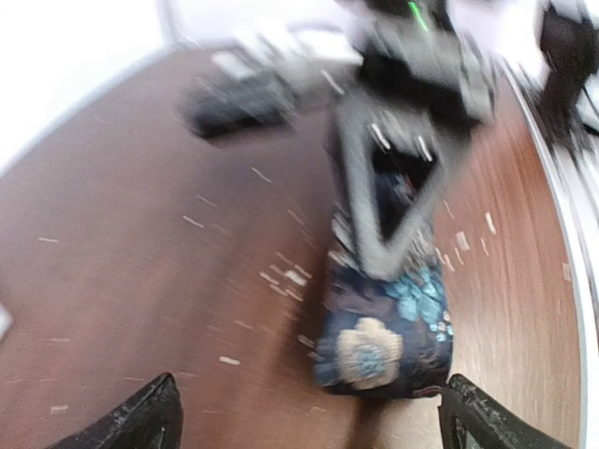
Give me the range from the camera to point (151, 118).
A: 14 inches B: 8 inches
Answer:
A
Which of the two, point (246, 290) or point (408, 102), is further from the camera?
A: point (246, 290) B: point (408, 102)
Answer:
A
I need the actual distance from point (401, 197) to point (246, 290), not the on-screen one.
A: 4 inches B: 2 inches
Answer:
A
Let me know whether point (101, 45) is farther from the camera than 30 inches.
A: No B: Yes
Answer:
A
